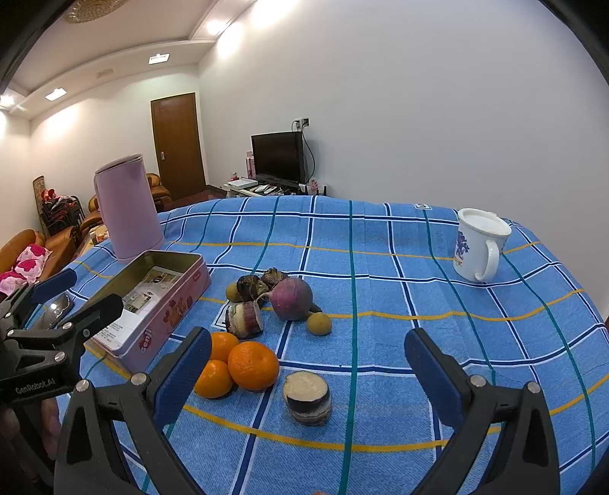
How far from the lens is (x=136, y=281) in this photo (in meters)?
0.340

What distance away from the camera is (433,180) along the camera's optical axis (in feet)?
3.747

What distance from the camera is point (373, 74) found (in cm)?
108.5

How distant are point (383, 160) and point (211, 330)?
1.450 meters

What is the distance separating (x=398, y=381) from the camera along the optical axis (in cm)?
19.2

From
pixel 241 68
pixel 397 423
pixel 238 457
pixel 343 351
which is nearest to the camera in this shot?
pixel 238 457

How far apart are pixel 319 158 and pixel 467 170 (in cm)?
116.2

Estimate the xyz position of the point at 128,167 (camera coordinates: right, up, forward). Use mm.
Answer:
(-363, 193, 344)

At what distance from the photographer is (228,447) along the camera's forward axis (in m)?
0.141

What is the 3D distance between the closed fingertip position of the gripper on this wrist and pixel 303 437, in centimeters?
11.0

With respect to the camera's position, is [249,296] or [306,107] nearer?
[249,296]

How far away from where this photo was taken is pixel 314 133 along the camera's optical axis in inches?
66.42

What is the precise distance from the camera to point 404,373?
200 millimetres

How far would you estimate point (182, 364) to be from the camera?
0.250ft

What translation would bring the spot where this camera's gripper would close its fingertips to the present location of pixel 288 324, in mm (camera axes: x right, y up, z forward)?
(-23, -37, 142)

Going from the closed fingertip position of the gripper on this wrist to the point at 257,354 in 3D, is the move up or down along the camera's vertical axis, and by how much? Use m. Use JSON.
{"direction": "down", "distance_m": 0.045}

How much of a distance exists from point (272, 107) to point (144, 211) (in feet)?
6.782

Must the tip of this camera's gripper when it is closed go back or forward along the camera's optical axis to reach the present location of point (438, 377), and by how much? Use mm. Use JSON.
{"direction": "back", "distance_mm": 60}

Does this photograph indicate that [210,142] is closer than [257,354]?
No

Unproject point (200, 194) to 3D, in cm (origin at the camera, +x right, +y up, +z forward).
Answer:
(-199.4, 126.1, 392.0)

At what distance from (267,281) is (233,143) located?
10.270 ft

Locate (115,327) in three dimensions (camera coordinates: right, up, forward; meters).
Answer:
(-0.286, -0.097, 0.252)

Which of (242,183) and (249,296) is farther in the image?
(242,183)

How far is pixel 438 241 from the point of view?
39.4cm

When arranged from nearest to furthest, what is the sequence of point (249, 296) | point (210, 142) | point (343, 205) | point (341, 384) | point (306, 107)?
point (341, 384)
point (249, 296)
point (343, 205)
point (306, 107)
point (210, 142)

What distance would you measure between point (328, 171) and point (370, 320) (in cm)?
168.2

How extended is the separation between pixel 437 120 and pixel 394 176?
0.467 meters
